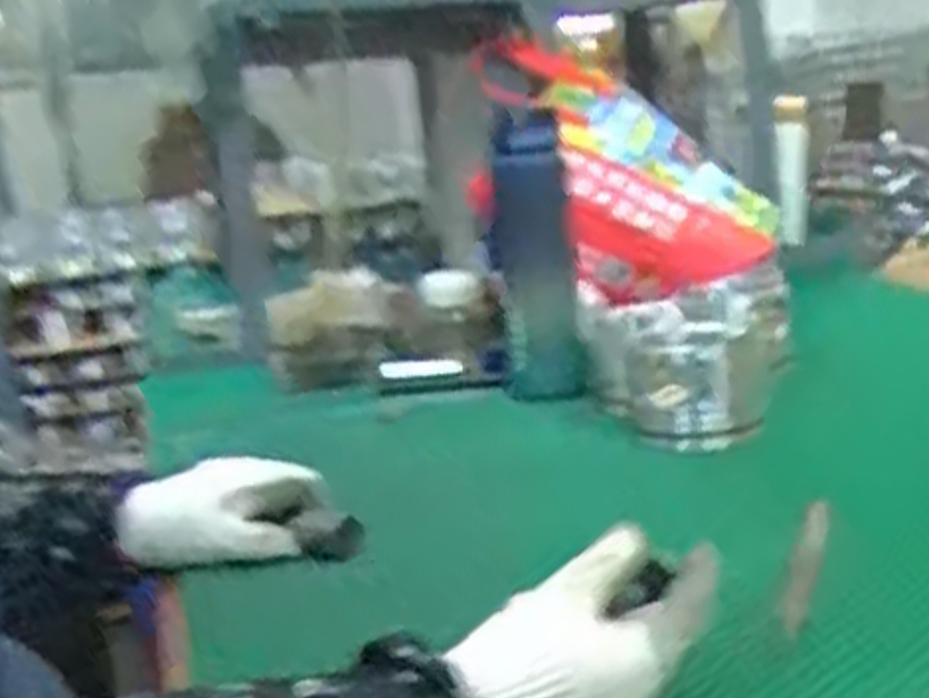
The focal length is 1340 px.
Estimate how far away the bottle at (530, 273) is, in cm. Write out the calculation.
Edges: (515, 110), (546, 399)
Actual size ≈ 27.1 cm
Size in the image = √((546 - 515)² + (399 - 110)²) = 291 px
Distance = focal length × actual size / size in the image = 1340 × 27.1 / 291 = 124.8 cm
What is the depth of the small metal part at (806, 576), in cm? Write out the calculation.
Edges: (824, 499), (785, 632)
Actual size ≈ 8.8 cm
Size in the image = √((824 - 785)² + (632 - 499)²) = 139 px
Distance = focal length × actual size / size in the image = 1340 × 8.8 / 139 = 84.8 cm
